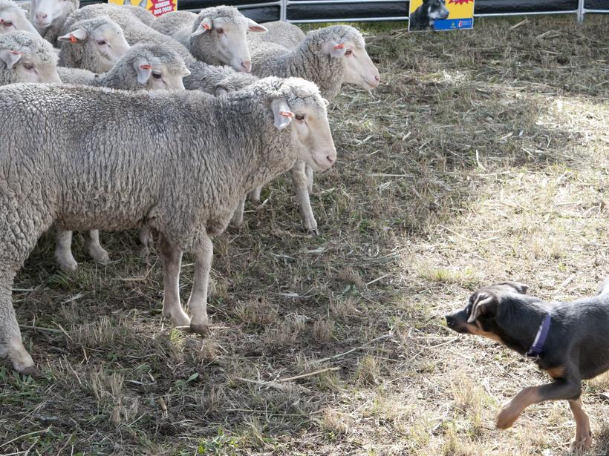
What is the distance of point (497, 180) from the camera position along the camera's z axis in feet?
24.9

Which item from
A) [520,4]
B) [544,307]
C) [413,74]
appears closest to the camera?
[544,307]

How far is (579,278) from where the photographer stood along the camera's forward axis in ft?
19.6

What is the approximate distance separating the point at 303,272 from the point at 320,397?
1490 mm

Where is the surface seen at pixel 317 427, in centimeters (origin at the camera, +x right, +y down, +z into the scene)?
(6, 93, 456)

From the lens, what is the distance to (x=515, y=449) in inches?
171

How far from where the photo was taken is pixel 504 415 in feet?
13.5

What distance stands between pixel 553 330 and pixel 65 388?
2.32 meters

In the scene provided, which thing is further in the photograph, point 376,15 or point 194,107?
point 376,15

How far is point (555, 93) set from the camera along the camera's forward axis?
9706 millimetres

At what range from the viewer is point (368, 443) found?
444 centimetres

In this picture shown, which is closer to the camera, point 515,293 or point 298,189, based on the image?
point 515,293

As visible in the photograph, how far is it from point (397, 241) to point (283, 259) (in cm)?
82

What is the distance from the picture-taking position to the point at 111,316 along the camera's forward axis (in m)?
5.49

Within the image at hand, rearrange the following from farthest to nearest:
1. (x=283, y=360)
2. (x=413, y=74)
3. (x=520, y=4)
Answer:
(x=520, y=4), (x=413, y=74), (x=283, y=360)

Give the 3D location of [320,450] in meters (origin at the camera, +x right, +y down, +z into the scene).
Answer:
(0.07, 1.00, 4.39)

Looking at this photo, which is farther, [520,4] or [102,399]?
[520,4]

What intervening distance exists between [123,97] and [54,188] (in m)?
0.66

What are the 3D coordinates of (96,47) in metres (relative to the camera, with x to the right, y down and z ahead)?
(-1.41, -1.22, 6.65)

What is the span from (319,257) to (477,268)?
1.03 m

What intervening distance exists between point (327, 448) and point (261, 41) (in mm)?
4109

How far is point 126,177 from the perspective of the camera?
5.01m

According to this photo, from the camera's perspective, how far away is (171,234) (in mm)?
5220
